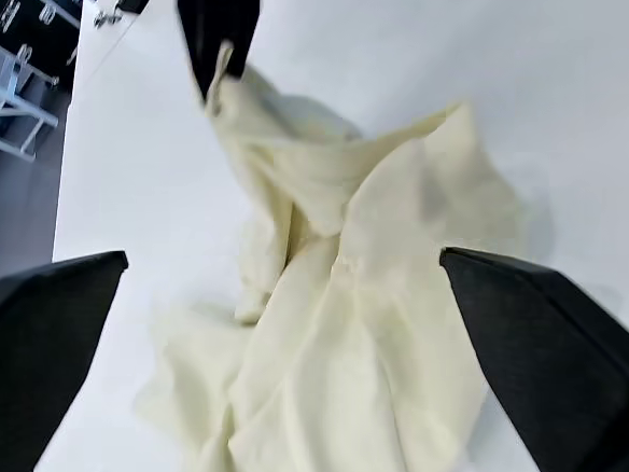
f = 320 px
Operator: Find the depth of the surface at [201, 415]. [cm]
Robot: 24.5 centimeters
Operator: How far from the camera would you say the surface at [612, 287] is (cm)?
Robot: 14.1 centimeters
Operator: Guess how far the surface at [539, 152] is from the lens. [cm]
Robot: 17.5 centimeters
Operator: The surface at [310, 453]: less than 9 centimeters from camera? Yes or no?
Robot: no
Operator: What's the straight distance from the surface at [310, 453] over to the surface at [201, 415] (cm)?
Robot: 10.9 centimeters
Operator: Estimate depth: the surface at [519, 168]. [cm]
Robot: 17.6 centimeters
